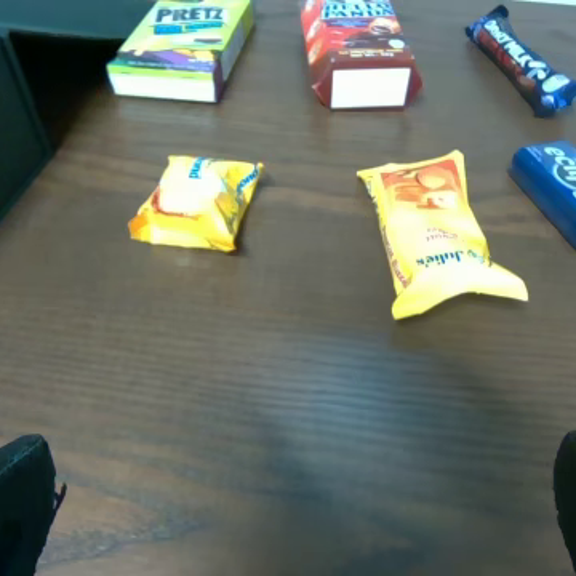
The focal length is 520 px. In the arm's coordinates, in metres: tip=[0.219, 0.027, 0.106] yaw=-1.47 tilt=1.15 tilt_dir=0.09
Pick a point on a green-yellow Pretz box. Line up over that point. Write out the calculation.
Green-yellow Pretz box: at (175, 61)
Where the gripper would land: below the picture
Error right in the picture ≈ -0.088 m
Error up in the picture ≈ 0.329 m
Picture right, in the arm's axes = (cos(yaw), sin(yaw)) = (cos(-1.47), sin(-1.47)) = (0.101, -0.995)
Picture up, in the arm's axes = (-sin(yaw), cos(yaw)) = (0.995, 0.101)
Move = error right · picture right + error up · picture up = -0.088 · (0.101, -0.995) + 0.329 · (0.995, 0.101) = (0.318, 0.121) m
Goal = tip + move = (0.219, 0.027) + (0.318, 0.121) = (0.537, 0.148) m
Distance to move = √(0.318² + 0.121²) = 0.340 m
Lined up before the move (within 0.02 m)? 0.340 ≥ 0.02, so no
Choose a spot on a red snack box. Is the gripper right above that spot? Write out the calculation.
Red snack box: at (367, 77)
Where the gripper would land: below the picture
Error right in the picture ≈ 0.049 m
Error up in the picture ≈ 0.314 m
Picture right, in the arm's axes = (cos(yaw), sin(yaw)) = (cos(-1.47), sin(-1.47)) = (0.101, -0.995)
Picture up, in the arm's axes = (-sin(yaw), cos(yaw)) = (0.995, 0.101)
Move = error right · picture right + error up · picture up = 0.049 · (0.101, -0.995) + 0.314 · (0.995, 0.101) = (0.317, -0.017) m
Goal = tip + move = (0.219, 0.027) + (0.317, -0.017) = (0.536, 0.010) m
Distance to move = √(0.317² + (-0.017)²) = 0.317 m
Lined up (within 0.02 m)? 0.317 ≥ 0.02, so no
